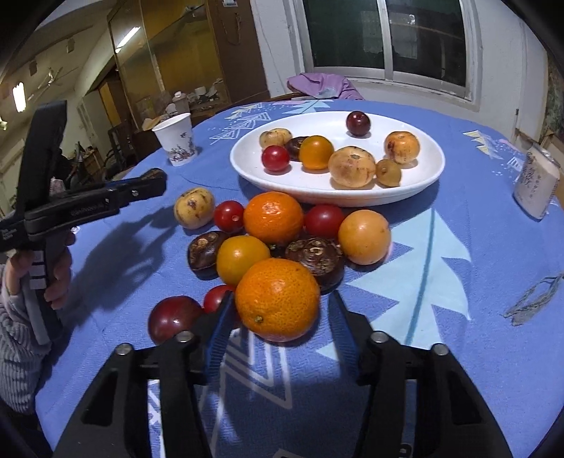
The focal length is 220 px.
> In this picture, how far from the camera is the spot at (129, 146)? A rough figure will do.
1395 mm.
> How long would a straight line from the spot at (188, 306) to the spot at (333, 100) be? A rough figure will do.
564 mm.
> How much is the distance from the spot at (458, 162) to the spot at (132, 102)? A rough figure will do.
2259 mm.
> Guess how far the spot at (132, 102) is from the lens. A rough figure will do.
1301 mm.
> Which is nearer to us in this shot, the spot at (110, 157) or the spot at (458, 162)?
The spot at (458, 162).
> How much more remote from the camera is the spot at (333, 100) than the spot at (188, 306)? A rough figure will do.
350 mm.
> How far is the spot at (315, 150) from me, looking through this camera? A rough figure will do.
210 mm.
